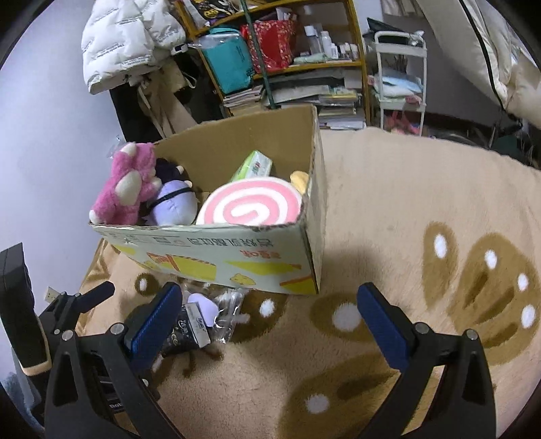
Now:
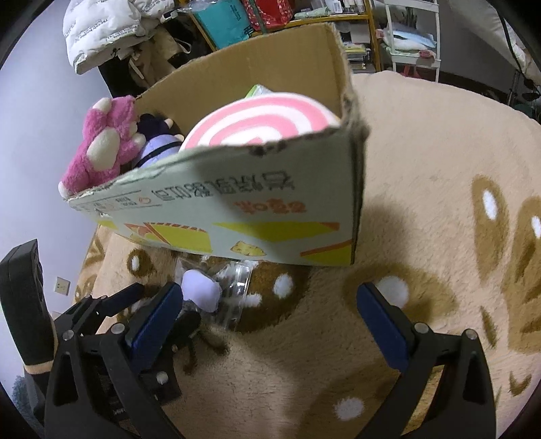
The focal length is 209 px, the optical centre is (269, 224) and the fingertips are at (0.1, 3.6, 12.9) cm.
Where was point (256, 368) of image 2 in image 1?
[244, 369]
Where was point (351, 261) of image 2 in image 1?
[316, 291]
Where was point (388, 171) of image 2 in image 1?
[354, 221]
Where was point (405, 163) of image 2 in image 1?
[369, 214]
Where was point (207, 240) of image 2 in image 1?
[214, 271]
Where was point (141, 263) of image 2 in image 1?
[148, 285]
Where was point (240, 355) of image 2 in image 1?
[232, 360]
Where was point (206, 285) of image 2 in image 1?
[208, 306]
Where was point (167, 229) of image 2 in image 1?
[185, 261]
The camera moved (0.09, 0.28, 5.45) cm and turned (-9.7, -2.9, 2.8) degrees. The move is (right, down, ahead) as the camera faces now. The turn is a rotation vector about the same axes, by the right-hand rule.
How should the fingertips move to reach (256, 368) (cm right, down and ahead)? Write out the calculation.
Same point in image 1: (244, 369)
Lens distortion: too large to triangulate
Depth ≈ 12.6 cm
Right of the camera ≈ -1.0 cm
Down from the camera ≈ 10.5 cm
Offset = (right, down, depth) − fingertips = (-1.0, 10.5, 12.6) − (0.1, 3.6, 12.9) = (-1.1, 6.9, -0.3) cm
Between the fingers? no
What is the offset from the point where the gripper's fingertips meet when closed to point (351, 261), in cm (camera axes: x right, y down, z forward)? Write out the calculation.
Same point in image 1: (316, 291)
Lens distortion: too large to triangulate
Depth ≈ 11.9 cm
Right of the camera ≈ 5.0 cm
Down from the camera ≈ 2.2 cm
Offset = (right, down, depth) − fingertips = (5.0, 2.2, 11.9) − (0.1, 3.6, 12.9) = (4.9, -1.4, -1.0) cm
Between the fingers? maybe
